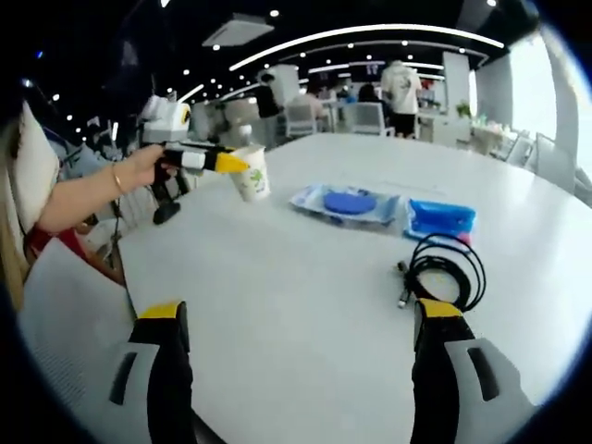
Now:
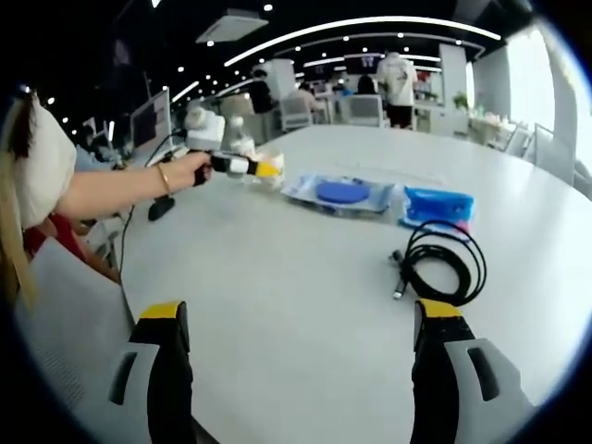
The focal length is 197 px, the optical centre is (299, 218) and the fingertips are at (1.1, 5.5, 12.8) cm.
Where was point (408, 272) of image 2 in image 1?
[412, 282]
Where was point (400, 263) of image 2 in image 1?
[405, 273]
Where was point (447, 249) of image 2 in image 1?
[449, 260]
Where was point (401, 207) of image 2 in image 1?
[406, 219]
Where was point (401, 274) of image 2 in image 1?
[406, 284]
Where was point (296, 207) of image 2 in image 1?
[303, 217]
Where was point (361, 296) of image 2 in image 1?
[366, 305]
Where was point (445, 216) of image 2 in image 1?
[448, 229]
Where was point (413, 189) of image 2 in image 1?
[417, 201]
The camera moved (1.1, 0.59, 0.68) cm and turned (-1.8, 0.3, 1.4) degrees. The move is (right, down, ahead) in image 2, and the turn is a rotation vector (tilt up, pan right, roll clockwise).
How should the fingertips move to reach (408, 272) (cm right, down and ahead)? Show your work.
Same point in image 1: (412, 282)
Lens distortion: too large to triangulate
Estimated depth ≈ 19.0 cm
Right of the camera ≈ 12.1 cm
Down from the camera ≈ 6.1 cm
From the fingertips = (right, down, depth) − fingertips = (12.1, 6.1, 19.0) − (1.1, 5.5, 12.8) = (11.0, 0.6, 6.2) cm
Between the fingers? no
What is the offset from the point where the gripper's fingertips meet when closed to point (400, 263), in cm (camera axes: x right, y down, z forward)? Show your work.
Same point in image 1: (405, 273)
Lens distortion: too large to triangulate
Estimated depth ≈ 21.0 cm
Right of the camera ≈ 12.2 cm
Down from the camera ≈ 5.4 cm
From the fingertips = (right, down, depth) − fingertips = (12.2, 5.4, 21.0) − (1.1, 5.5, 12.8) = (11.1, -0.1, 8.2) cm
Between the fingers? no
